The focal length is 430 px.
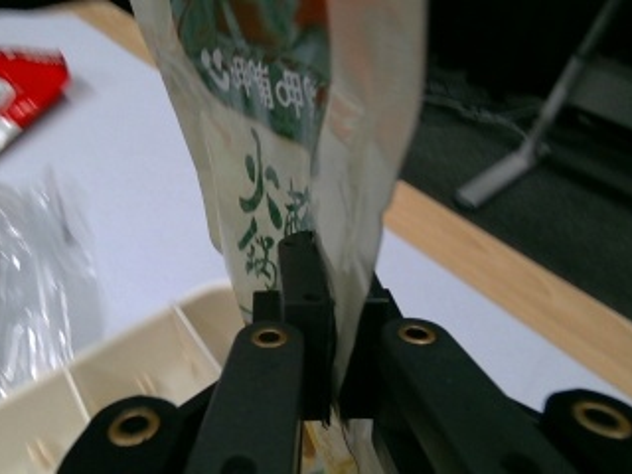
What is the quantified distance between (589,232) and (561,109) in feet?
1.30

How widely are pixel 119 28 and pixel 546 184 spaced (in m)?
1.46

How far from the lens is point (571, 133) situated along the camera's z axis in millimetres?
1803

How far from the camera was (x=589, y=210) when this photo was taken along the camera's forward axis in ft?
4.83

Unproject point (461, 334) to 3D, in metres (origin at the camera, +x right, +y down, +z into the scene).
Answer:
(0.086, 0.058, 0.264)

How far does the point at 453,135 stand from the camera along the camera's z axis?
1.69 m

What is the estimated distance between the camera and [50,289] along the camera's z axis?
0.775 ft

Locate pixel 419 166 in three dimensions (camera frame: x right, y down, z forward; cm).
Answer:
(35.6, -24.4, 153.3)

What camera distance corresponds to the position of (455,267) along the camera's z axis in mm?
315

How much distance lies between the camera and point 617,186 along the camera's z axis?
1582mm

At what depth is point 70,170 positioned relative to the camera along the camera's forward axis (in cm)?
31.9

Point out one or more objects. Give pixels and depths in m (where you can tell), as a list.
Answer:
- pouch [295,129]
- box wall [105,368]: 0.176 m

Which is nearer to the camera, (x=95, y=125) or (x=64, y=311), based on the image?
(x=64, y=311)

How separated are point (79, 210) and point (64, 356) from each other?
117 millimetres

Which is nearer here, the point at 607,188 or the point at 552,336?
the point at 552,336

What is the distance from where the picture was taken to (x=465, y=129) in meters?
1.73

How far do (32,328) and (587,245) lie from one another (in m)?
1.49

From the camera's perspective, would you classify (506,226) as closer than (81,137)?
No
